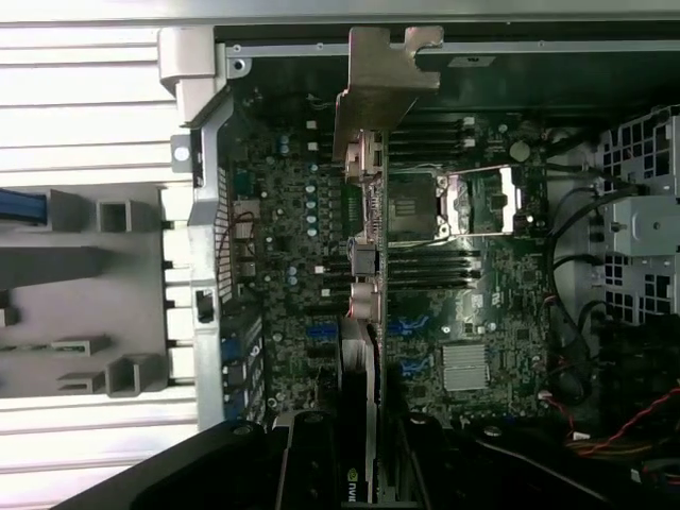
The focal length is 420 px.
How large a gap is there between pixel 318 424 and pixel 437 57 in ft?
0.825

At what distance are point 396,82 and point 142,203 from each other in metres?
0.360

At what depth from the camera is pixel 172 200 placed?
417 millimetres

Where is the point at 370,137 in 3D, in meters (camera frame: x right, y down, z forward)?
(0.010, -0.039, 0.134)

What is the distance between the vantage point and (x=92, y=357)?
41.4cm

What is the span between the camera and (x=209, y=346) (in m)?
0.255

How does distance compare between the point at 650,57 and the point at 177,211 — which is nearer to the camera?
the point at 650,57

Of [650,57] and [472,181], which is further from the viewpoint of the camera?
[472,181]

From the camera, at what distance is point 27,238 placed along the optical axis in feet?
1.331

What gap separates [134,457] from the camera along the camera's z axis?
425 mm

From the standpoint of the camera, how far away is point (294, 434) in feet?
0.325

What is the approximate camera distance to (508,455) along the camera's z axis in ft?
0.297

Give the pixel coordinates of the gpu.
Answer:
(361,267)

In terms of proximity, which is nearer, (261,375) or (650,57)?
(650,57)

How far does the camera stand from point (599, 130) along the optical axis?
422 mm

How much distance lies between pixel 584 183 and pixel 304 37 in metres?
0.331

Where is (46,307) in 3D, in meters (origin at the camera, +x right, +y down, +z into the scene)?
(-0.291, 0.047, 0.411)

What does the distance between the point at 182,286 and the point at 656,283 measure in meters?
0.439
